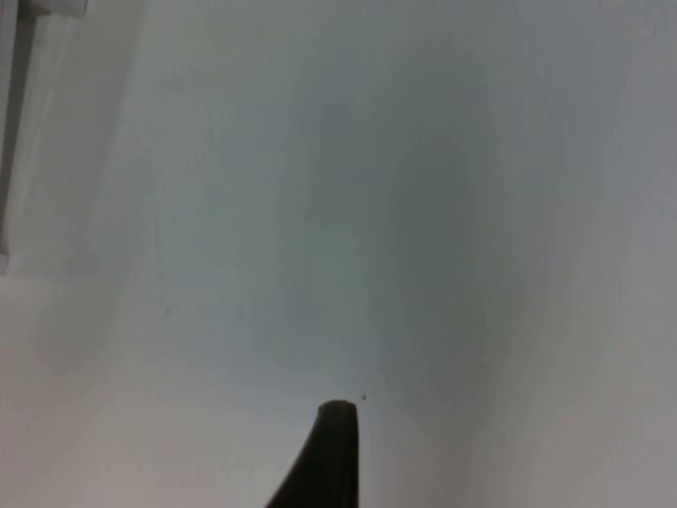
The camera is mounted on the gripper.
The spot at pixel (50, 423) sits 0.329 m from the camera.
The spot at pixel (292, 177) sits 0.352 m from the camera.
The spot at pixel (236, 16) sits 0.368 m from the camera.
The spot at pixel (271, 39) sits 0.366 m from the camera.
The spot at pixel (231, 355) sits 0.335 m from the camera.
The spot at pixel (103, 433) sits 0.328 m from the camera.
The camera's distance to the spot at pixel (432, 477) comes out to 0.325 m.
